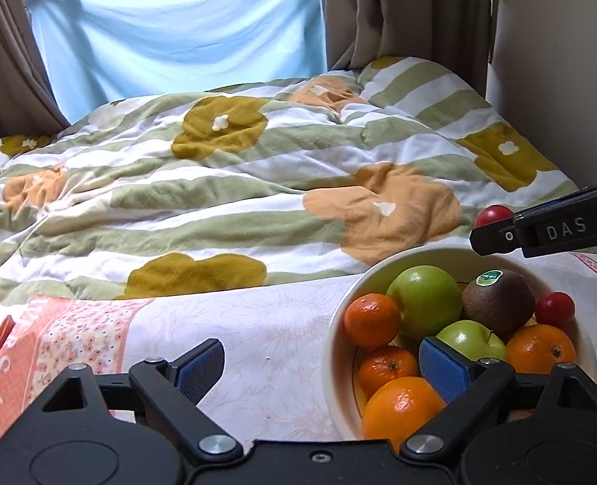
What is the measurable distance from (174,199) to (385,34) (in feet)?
2.609

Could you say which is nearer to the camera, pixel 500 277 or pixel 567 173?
pixel 500 277

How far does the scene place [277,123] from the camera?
760mm

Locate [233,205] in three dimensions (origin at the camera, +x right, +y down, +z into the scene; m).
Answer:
(-0.122, -0.069, 0.649)

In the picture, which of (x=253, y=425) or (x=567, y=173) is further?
(x=567, y=173)

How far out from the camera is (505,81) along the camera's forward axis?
1001 millimetres

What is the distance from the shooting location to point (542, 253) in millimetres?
129

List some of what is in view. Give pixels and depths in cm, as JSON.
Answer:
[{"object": "mandarin", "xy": [372, 321], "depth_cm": 21.3}, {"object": "striped floral duvet", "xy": [242, 181], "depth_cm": 70.6}, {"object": "blue sheet", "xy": [176, 21], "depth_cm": 110.3}, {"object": "kiwi", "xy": [499, 297], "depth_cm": 21.5}, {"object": "small red tomato", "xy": [554, 309], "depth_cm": 19.6}, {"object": "cream bowl", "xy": [341, 313], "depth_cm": 23.3}]

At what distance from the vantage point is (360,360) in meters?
0.227

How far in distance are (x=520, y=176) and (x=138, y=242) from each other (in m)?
0.802

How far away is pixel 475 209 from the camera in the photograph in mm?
596

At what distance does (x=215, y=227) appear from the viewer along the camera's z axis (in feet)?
2.027

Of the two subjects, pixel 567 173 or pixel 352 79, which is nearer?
pixel 567 173

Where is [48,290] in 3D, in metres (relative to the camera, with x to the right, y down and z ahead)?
(-0.520, 0.090, 0.589)

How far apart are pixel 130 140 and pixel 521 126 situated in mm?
1240

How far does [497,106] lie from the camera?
3.607 feet

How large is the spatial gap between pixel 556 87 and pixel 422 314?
1015 mm

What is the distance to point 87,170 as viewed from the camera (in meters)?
0.817
